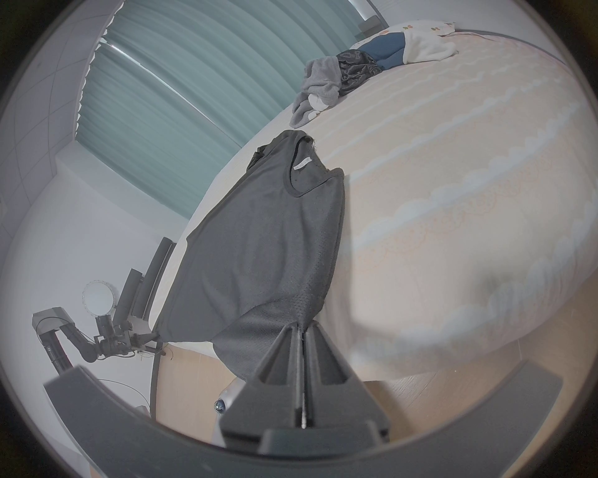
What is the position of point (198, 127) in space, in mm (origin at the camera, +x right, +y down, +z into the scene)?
(-1044, -1180, 1316)

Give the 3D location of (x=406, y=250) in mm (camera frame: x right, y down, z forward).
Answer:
(70, 7, 93)

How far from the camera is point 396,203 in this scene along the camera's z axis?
0.113 meters

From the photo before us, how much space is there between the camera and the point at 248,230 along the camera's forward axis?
23.7cm

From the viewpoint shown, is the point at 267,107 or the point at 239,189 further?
the point at 267,107

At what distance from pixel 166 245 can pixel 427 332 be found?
8.830 ft

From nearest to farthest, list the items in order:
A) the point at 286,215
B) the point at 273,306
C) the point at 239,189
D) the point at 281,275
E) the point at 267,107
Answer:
the point at 273,306, the point at 281,275, the point at 286,215, the point at 239,189, the point at 267,107

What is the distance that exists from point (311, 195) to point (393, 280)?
4.76 inches

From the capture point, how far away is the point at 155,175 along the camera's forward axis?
5.304 ft

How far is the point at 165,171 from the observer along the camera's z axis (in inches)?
64.29

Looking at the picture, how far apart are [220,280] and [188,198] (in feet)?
7.969

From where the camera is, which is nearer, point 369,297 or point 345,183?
point 369,297

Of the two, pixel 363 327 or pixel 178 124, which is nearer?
pixel 363 327

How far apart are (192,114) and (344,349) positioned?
2.062 metres

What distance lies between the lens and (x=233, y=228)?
0.918ft

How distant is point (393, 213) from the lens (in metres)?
0.111

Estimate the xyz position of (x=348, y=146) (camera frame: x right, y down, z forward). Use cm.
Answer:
(7.0, -12.7, 19.7)

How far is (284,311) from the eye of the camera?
0.111 m

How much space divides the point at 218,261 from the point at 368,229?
0.243m

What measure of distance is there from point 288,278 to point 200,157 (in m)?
2.099

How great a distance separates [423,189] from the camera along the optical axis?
0.334 feet

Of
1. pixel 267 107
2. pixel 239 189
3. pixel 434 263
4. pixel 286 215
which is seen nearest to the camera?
pixel 434 263

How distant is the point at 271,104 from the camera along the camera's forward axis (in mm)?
1217
